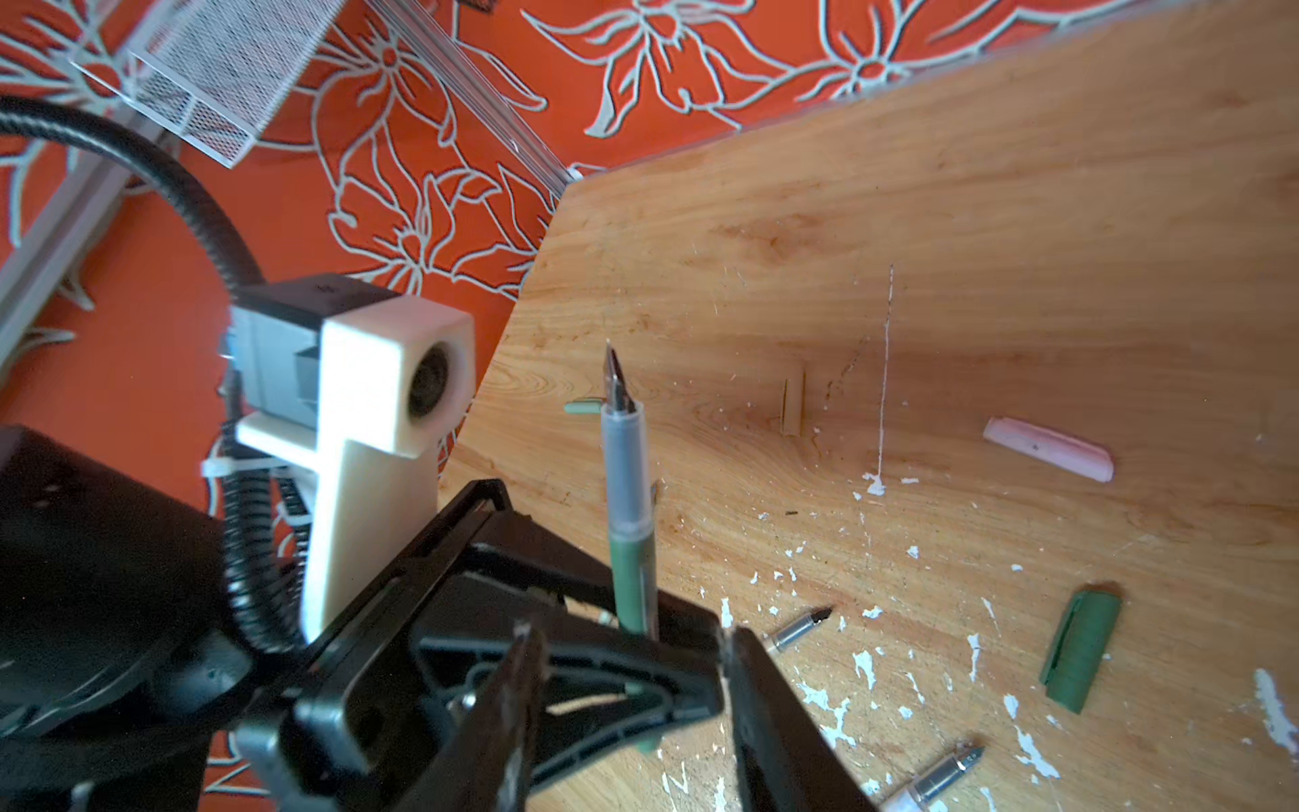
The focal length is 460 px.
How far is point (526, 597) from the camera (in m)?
0.130
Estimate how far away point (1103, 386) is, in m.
0.265
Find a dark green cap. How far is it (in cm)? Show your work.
Position in the image: (1089, 618)
Endpoints: (1057, 702), (1100, 589)
Apparent span = sqrt((1100 - 1057)^2 + (702 - 589)^2) = 121 px
True span ≈ 5.6 cm
Distance from the camera = focal length * true span / apparent span = 460 * 5.6 / 121 = 21.3 cm
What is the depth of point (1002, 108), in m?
0.366
